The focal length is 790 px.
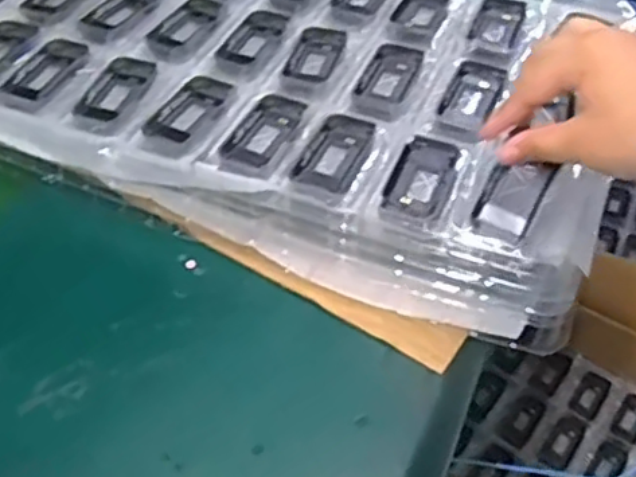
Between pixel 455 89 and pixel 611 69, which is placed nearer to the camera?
pixel 611 69

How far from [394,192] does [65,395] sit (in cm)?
23.4

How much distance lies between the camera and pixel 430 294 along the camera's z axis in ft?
1.602

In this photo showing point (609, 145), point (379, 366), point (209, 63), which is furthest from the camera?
point (209, 63)

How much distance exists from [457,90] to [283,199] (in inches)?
6.27

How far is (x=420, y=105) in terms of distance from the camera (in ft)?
1.808

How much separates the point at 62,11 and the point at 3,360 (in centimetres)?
30.4

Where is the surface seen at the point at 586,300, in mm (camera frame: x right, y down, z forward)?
(405, 91, 1202)

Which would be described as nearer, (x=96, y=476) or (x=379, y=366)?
(x=96, y=476)

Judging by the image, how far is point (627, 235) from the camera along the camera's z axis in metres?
1.215

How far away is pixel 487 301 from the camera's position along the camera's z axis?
1.553ft

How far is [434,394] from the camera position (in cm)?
47.1

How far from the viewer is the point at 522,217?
475 millimetres

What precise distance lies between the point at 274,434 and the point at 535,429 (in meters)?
0.707

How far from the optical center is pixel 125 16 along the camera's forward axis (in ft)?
2.079

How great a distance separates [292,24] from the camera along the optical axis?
0.620m

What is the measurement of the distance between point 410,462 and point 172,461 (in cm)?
13.1

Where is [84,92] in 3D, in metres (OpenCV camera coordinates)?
(-0.173, -0.109, 0.573)

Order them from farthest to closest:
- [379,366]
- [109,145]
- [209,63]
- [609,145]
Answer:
1. [209,63]
2. [109,145]
3. [379,366]
4. [609,145]

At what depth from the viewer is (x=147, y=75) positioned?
0.586 meters

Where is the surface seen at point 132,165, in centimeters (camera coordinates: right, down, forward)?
(-12.6, -5.0, 53.2)

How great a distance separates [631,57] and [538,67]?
2.03 inches

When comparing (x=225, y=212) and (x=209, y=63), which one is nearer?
(x=225, y=212)
